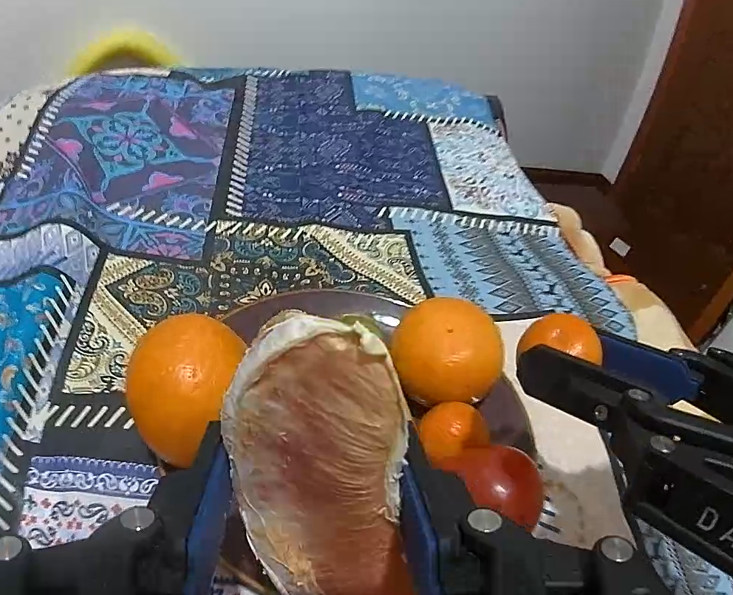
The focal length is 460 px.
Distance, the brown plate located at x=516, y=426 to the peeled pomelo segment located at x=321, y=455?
About 177 mm
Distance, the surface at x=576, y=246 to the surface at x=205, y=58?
About 1062 mm
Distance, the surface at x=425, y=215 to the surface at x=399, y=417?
About 333 mm
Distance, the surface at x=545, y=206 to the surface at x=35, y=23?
About 1211 mm
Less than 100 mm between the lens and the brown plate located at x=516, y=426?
No
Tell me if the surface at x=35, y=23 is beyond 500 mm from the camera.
Yes
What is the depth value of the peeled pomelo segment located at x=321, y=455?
About 94 mm
